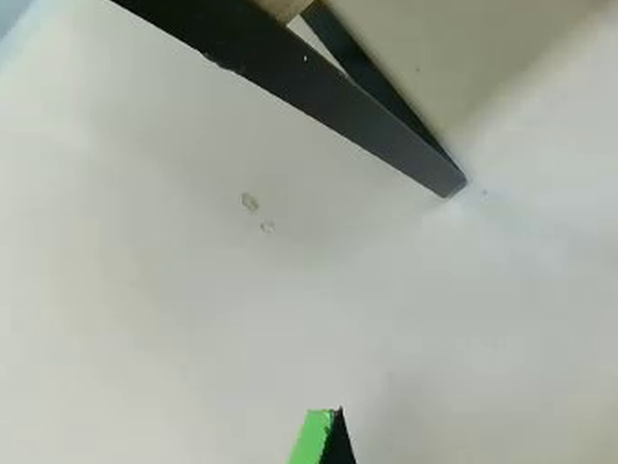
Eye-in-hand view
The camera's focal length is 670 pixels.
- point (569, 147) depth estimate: 22cm
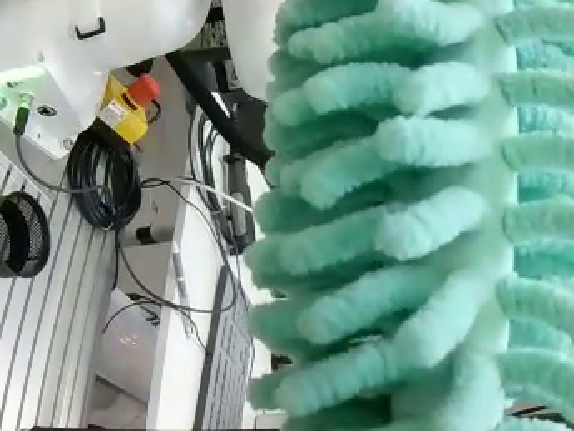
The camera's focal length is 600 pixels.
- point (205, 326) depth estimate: 88cm
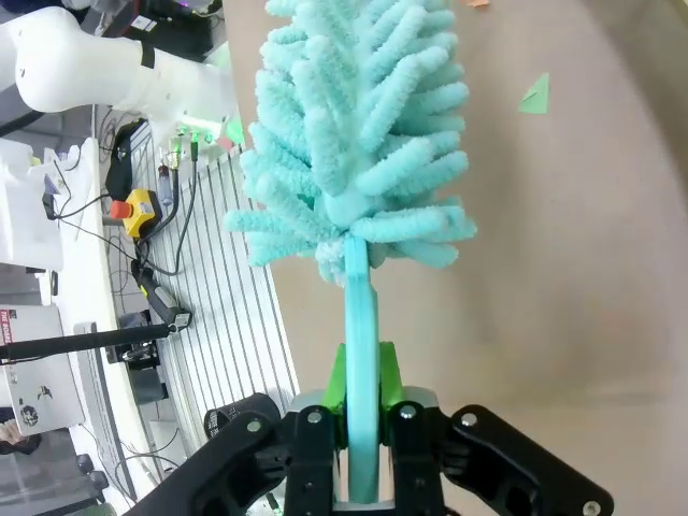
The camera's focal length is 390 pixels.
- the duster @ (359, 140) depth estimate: 12cm
